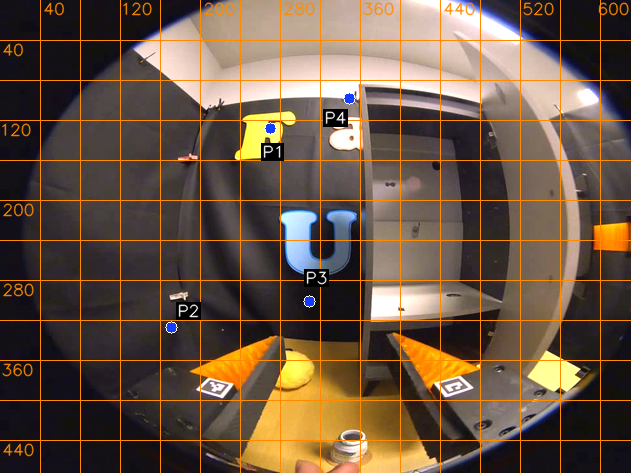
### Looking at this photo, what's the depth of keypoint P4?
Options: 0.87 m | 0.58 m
0.87 m

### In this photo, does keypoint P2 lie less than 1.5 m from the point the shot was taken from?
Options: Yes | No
Yes

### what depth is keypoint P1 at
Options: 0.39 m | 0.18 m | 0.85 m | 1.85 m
0.85 m

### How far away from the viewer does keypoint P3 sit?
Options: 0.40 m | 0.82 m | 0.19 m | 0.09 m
0.82 m

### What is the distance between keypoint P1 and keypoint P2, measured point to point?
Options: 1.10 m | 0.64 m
1.10 m

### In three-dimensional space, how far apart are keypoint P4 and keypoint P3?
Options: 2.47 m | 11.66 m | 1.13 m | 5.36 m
1.13 m

